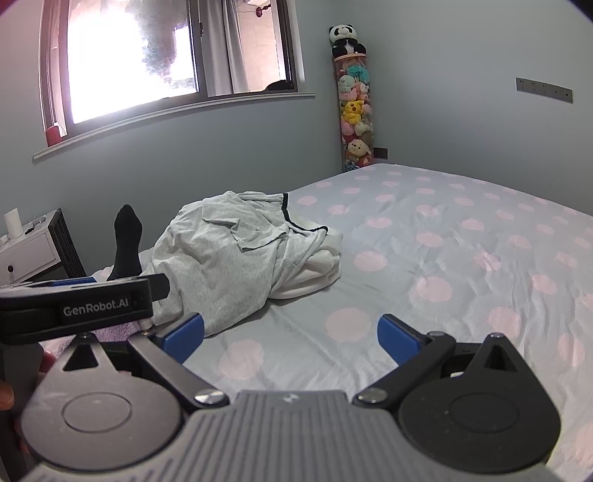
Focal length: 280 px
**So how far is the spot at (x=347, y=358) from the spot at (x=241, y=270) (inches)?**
About 8.6 inches, straight-line.

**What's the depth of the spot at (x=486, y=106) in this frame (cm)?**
Looks like 127.9 centimeters.

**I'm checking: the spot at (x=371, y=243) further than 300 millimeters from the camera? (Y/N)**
Y

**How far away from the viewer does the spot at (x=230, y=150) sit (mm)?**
Depth: 1587 millimeters.

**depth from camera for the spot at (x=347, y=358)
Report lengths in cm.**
Close to 35.3 centimeters.

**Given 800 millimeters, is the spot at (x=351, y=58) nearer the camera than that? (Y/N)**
N

